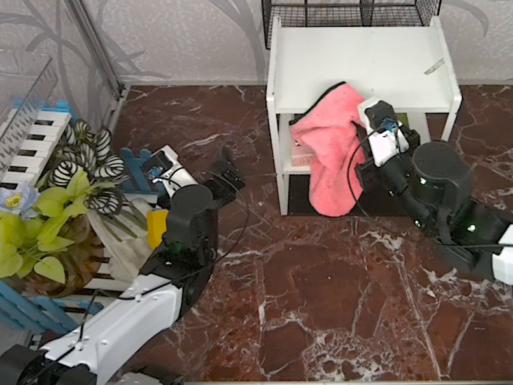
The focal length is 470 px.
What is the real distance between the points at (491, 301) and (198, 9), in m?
0.883
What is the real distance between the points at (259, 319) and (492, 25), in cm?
85.6
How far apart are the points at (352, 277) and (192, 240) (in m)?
0.381
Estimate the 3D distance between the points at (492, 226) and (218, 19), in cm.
81.0
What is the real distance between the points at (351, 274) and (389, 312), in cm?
9.8
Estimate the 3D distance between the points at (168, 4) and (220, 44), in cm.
16.0
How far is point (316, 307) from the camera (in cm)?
87.1
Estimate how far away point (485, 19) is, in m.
1.135
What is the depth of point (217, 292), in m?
0.888
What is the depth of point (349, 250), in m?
0.944
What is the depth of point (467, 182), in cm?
53.1
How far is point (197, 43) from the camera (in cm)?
118.0
